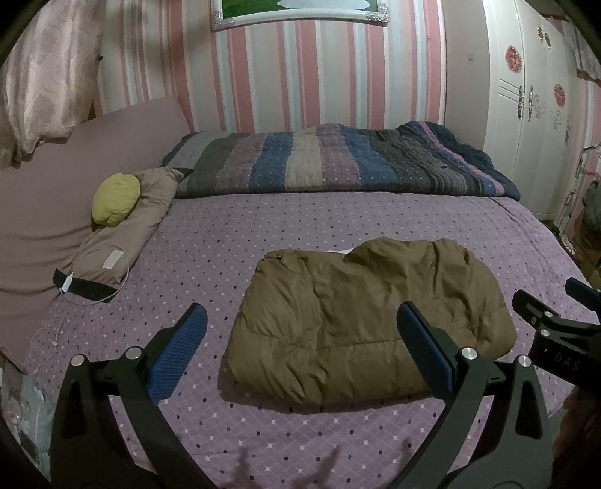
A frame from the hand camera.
how much further back is the spot at pixel <337, 248> compared to the spot at pixel <428, 292>
Reply in plain English. Answer: My estimate is 27.7 centimeters.
What is the distance between the spot at pixel <177, 181> and the spot at pixel <337, 248>, measured point to point? Reply in plain English. Answer: approx 81.4 centimeters
is the spot at pixel <238, 274> nearer to camera compared to the spot at pixel <177, 181> Answer: yes
Depth of the spot at pixel <200, 127> from the viewer? Reply in plain English. Answer: 166.3 centimeters from the camera.
